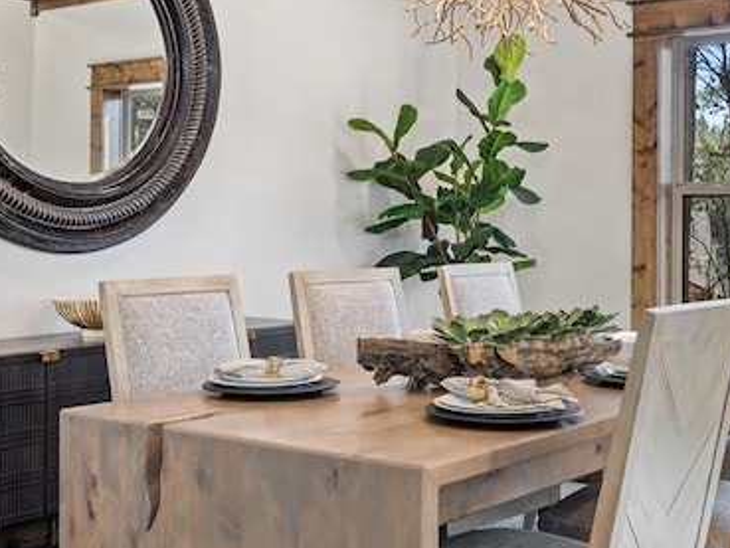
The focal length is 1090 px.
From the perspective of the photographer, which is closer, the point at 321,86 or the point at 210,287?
the point at 210,287

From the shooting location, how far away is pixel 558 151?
5.62 m

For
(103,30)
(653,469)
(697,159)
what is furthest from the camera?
(697,159)

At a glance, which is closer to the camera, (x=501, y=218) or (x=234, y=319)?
(x=234, y=319)

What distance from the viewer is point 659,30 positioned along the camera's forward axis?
17.0 ft

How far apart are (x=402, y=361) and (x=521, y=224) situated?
325cm

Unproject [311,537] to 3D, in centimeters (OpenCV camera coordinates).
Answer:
(-10, 48, 202)

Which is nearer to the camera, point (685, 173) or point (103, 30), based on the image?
point (103, 30)

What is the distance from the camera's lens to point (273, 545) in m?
2.08

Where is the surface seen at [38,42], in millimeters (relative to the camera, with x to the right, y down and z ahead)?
(-1207, -859, 4088)

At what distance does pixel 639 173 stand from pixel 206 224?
6.98ft

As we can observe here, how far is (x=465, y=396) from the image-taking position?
2.33 meters

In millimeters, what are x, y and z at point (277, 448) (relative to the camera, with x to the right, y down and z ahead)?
(-160, 323, 2056)

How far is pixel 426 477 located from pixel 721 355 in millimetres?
685

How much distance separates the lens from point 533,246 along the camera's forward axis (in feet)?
18.8

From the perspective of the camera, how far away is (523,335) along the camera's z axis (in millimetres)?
2726

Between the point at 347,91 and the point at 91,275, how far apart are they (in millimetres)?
1765

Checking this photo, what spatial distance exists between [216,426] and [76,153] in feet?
7.44

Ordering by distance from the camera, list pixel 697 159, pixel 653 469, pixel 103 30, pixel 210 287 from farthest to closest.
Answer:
pixel 697 159 > pixel 103 30 > pixel 210 287 > pixel 653 469

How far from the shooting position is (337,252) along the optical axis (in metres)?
5.44

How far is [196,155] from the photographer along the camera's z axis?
15.2 ft

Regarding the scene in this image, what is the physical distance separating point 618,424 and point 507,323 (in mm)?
896

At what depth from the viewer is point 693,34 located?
516 centimetres
